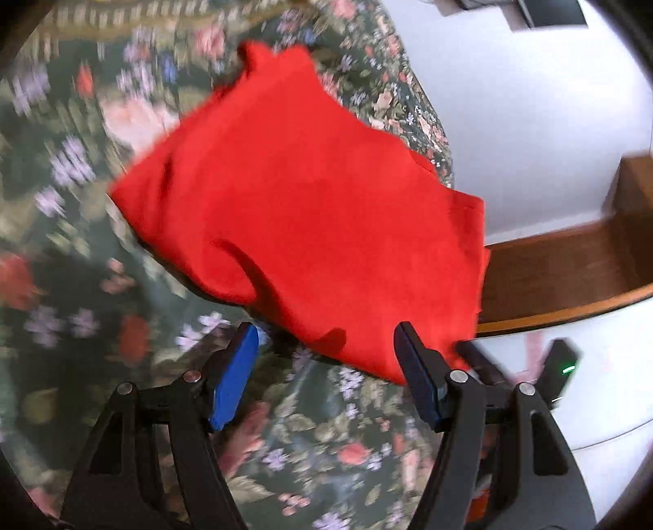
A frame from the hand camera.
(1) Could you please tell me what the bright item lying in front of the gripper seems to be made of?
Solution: It seems to be made of soft fabric.
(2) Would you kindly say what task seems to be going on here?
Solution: Handling or folding laundry
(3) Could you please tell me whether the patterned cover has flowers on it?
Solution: Yes, it does.
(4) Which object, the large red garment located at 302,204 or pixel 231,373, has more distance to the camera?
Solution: the large red garment located at 302,204
